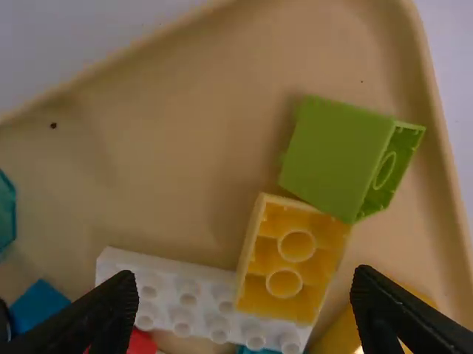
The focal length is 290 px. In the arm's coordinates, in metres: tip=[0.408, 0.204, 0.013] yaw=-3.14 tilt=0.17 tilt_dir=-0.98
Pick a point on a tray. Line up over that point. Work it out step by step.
Tray: at (185, 133)
Where the gripper would land: (247, 260)
Error right in the picture ≈ -0.026 m
Error up in the picture ≈ 0.045 m
Picture right, in the arm's axes = (cos(yaw), sin(yaw)) = (cos(-3.14), sin(-3.14)) = (-1.000, -0.002)
Picture up, in the arm's axes = (-sin(yaw), cos(yaw)) = (0.002, -1.000)
Move = error right * picture right + error up * picture up = -0.026 * (-1.000, -0.002) + 0.045 * (0.002, -1.000) = (0.026, -0.045) m
New position = tip + move = (0.408, 0.204) + (0.026, -0.045) = (0.434, 0.159) m
Length of the move = sqrt(0.026^2 + (-0.045)^2) = 0.052 m
Lined up before moving (within 0.02 m)? 0.052 >= 0.02, so no
